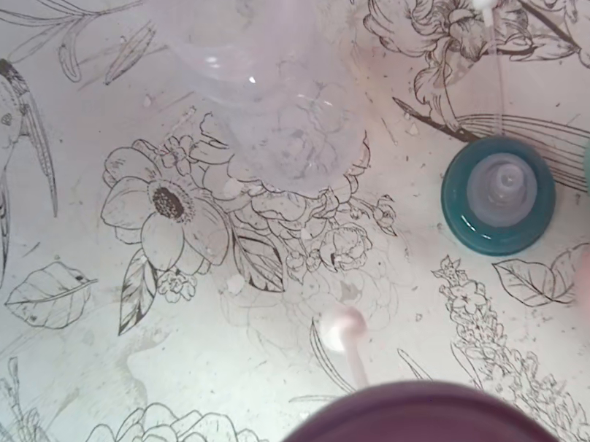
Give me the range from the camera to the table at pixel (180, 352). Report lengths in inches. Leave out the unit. 12.9
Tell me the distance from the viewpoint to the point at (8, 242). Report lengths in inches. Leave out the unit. 14.7
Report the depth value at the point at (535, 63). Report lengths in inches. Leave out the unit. 11.9
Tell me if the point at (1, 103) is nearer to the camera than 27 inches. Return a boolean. true
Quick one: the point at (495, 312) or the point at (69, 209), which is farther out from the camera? point at (69, 209)
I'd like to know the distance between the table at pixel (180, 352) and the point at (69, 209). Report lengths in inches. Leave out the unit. 4.6
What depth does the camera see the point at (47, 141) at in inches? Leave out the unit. 15.1
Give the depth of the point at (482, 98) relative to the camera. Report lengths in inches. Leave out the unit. 12.1
